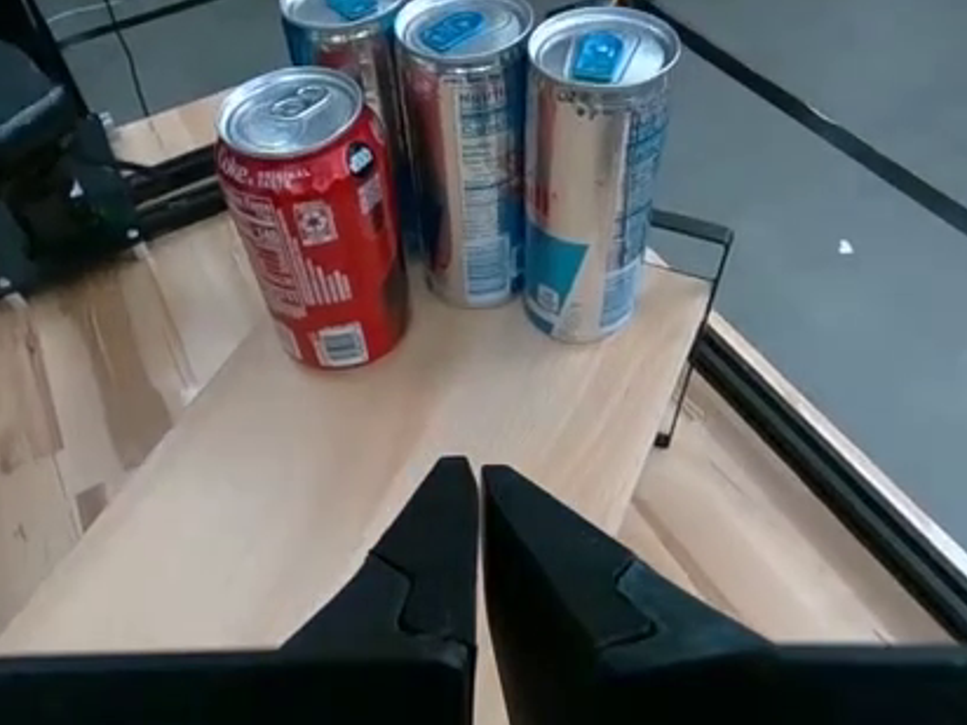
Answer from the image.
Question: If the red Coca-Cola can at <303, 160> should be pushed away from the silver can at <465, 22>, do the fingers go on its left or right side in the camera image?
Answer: right

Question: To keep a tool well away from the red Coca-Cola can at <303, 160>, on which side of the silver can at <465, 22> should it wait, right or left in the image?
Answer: right

